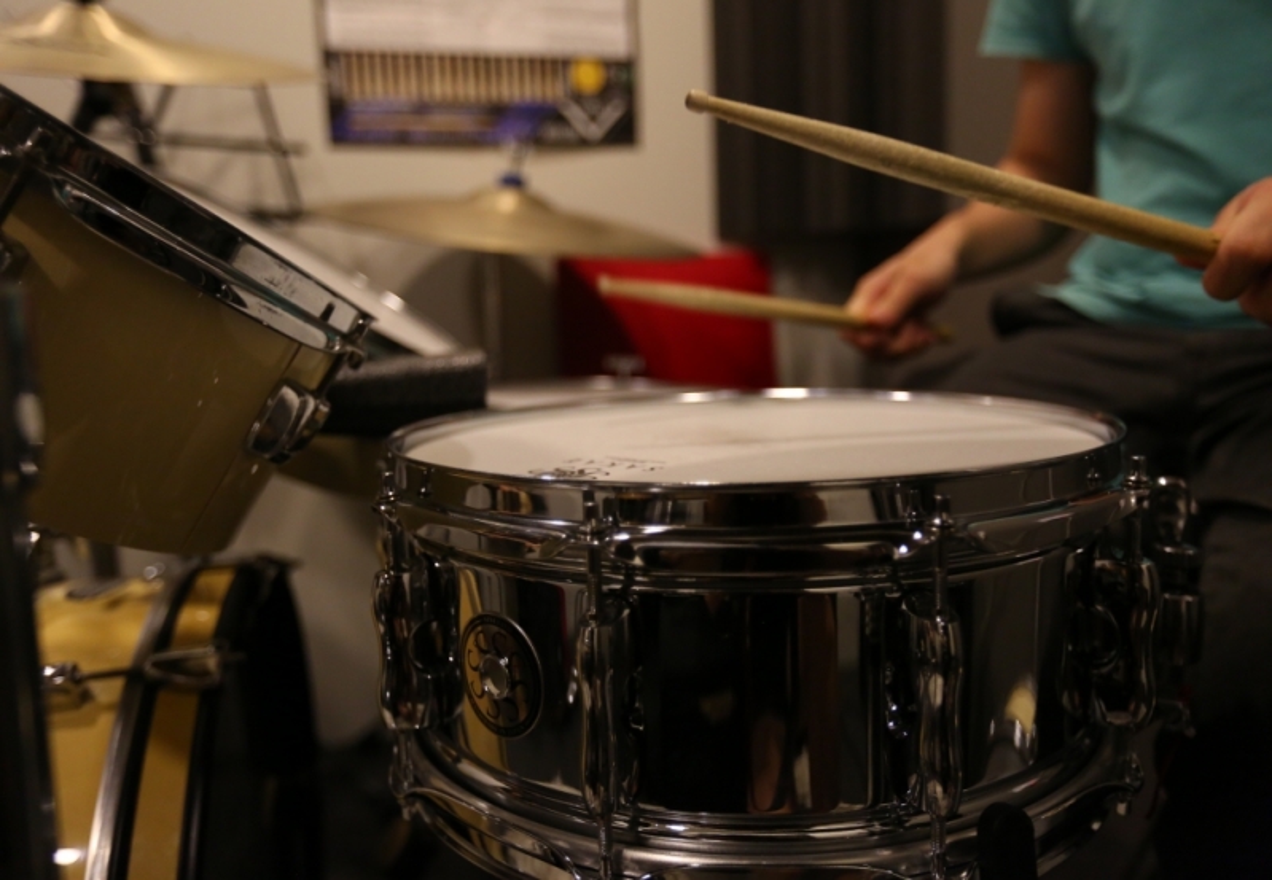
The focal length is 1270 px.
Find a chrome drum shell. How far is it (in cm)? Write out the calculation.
Pixel: (734, 661)
Endpoints: (390, 667), (1065, 648)
Apparent size = sqrt((1065 - 390)**2 + (667 - 648)**2) = 675 px
Physical size ~ 32.8 cm
Depth = focal length * physical size / apparent size = 1270 * 32.8 / 675 = 61.7 cm
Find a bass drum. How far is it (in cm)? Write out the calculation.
Pixel: (180, 728)
Endpoints: (145, 581), (218, 877)
Apparent size = sqrt((218 - 145)**2 + (877 - 581)**2) = 305 px
Physical size ~ 19.2 cm
Depth = focal length * physical size / apparent size = 1270 * 19.2 / 305 = 79.9 cm
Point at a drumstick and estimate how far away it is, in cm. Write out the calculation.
Pixel: (967, 177)
Endpoints: (685, 101), (1210, 249)
Apparent size = sqrt((1210 - 685)**2 + (249 - 101)**2) = 545 px
Physical size ~ 28.0 cm
Depth = focal length * physical size / apparent size = 1270 * 28.0 / 545 = 65.2 cm
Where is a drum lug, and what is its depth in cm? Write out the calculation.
Pixel: (1119, 626)
Endpoints: (1110, 724), (1139, 457)
Apparent size = sqrt((1139 - 1110)**2 + (724 - 457)**2) = 269 px
Physical size ~ 14.4 cm
Depth = focal length * physical size / apparent size = 1270 * 14.4 / 269 = 68.0 cm
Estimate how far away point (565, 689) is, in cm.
63.0
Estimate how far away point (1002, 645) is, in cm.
62.9
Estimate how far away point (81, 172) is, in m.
0.639
